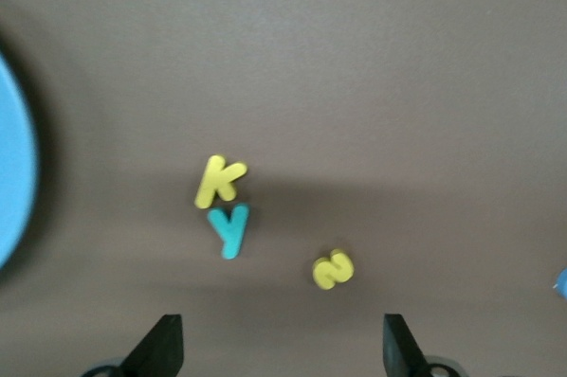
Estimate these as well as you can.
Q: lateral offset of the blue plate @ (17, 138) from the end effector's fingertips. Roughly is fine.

Roughly 15 cm left for the blue plate @ (17, 138).

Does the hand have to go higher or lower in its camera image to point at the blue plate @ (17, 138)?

That's a move up.

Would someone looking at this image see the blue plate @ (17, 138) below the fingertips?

No.

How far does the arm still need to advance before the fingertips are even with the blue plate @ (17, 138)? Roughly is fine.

5 cm ahead.

